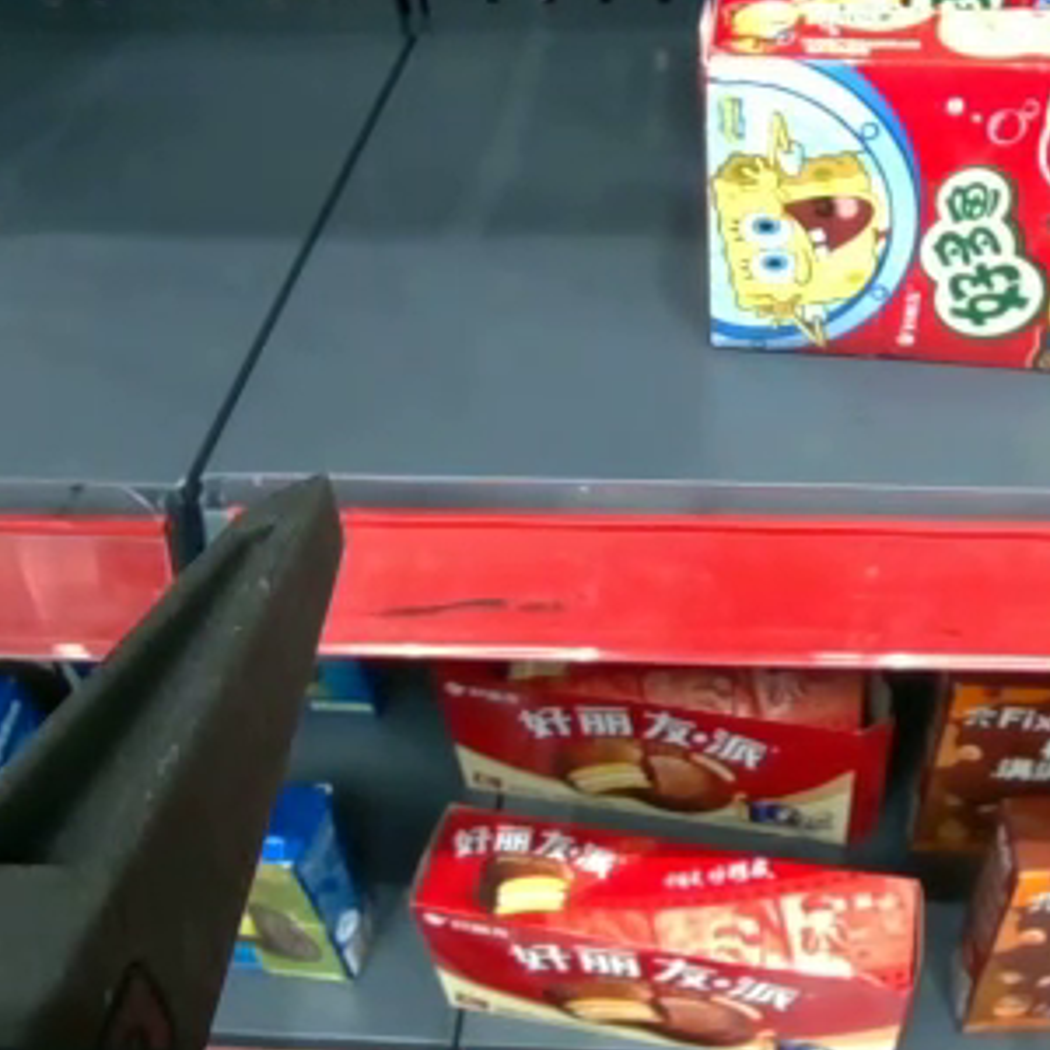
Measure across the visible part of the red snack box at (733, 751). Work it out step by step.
Physical size ≈ 27.5 cm
Edges: (456, 739), (886, 759)
Apparent size = √((886 − 456)² + (759 − 739)²) = 430 px
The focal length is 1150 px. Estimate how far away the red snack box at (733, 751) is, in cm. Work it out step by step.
Distance = focal length × physical size / apparent size = 1150 × 27.5 / 430 = 73.5 cm
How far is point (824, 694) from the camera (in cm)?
66.8
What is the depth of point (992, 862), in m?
0.657
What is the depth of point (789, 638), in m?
0.334
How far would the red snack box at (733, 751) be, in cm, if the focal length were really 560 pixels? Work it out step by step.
Distance = focal length × physical size / apparent size = 560 × 27.5 / 430 = 35.8 cm
